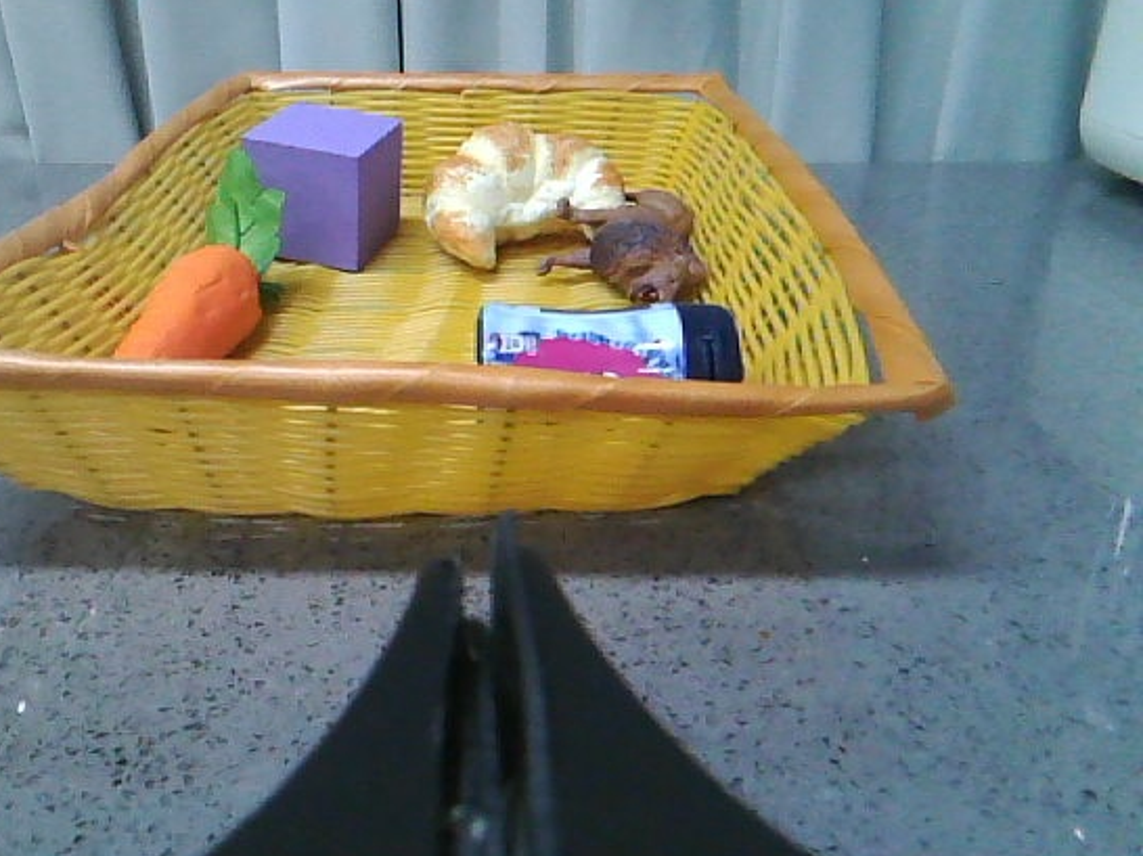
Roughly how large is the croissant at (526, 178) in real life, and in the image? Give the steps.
Physical size ~ 9.3 cm
Endpoints: (428, 227), (593, 145)
Size in pixels = sqrt((593 - 428)**2 + (227 - 145)**2) = 184 px
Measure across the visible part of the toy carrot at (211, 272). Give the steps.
Physical size ~ 3.5 cm
Endpoints: (183, 256), (261, 301)
Size in pixels = sqrt((261 - 183)**2 + (301 - 256)**2) = 90 px
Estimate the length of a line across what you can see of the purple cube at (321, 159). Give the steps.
Physical size ~ 8.1 cm
Endpoints: (317, 261), (324, 104)
Size in pixels = sqrt((324 - 317)**2 + (261 - 104)**2) = 157 px
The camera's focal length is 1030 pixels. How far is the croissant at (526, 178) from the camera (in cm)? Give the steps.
Distance = focal length * physical size / size in pixels = 1030 * 9.3 / 184 = 52.1 cm
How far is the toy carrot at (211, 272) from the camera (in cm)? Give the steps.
Distance = focal length * physical size / size in pixels = 1030 * 3.5 / 90 = 40.1 cm
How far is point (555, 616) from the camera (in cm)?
9.6
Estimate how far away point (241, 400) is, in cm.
25.7
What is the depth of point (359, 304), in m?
0.467
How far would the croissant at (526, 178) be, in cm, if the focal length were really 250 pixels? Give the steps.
Distance = focal length * physical size / size in pixels = 250 * 9.3 / 184 = 12.6 cm
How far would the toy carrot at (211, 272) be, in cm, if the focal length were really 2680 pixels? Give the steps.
Distance = focal length * physical size / size in pixels = 2680 * 3.5 / 90 = 104.2 cm
